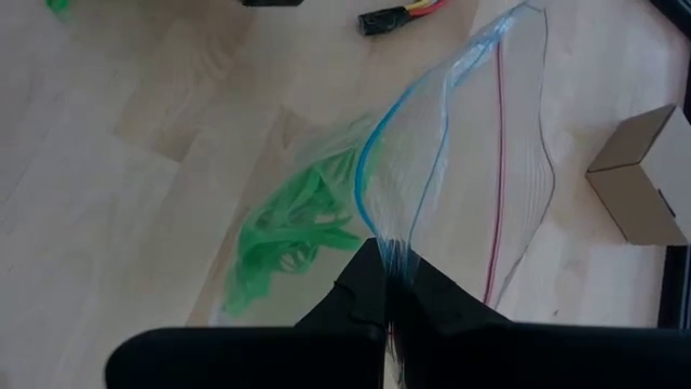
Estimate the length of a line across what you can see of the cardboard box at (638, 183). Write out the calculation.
Physical size ≈ 13.9 cm
Opposite edges: (638, 116), (638, 243)
Size in the image = 243 − 116 = 127 px
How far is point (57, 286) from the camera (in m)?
0.192
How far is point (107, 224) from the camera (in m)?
0.204
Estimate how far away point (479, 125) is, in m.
0.323
